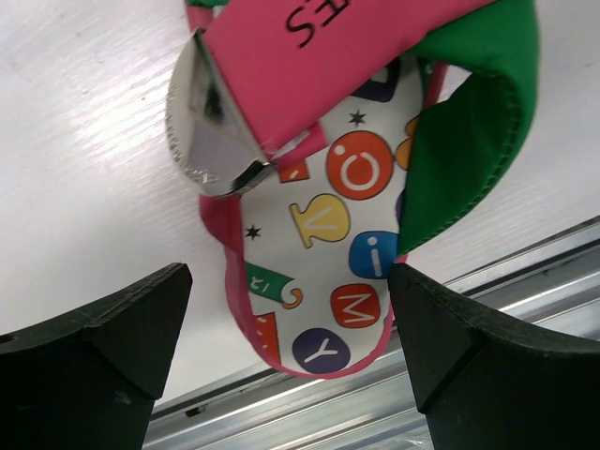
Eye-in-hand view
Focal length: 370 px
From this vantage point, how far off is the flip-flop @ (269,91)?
From where the picture was taken, the flip-flop @ (269,91) is about 0.093 meters away.
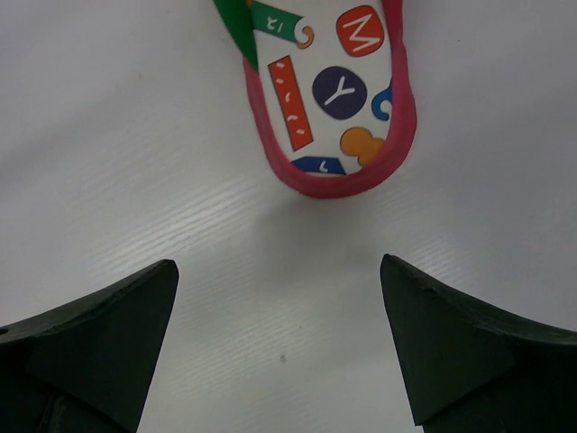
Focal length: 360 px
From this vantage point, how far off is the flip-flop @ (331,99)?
From where the picture was taken, the flip-flop @ (331,99) is about 0.172 meters away.
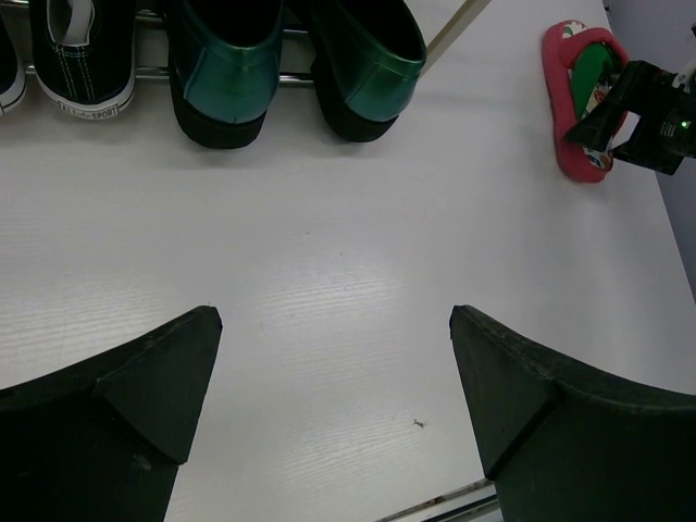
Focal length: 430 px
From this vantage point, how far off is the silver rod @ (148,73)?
From where the picture was taken, the silver rod @ (148,73) is about 0.366 meters away.
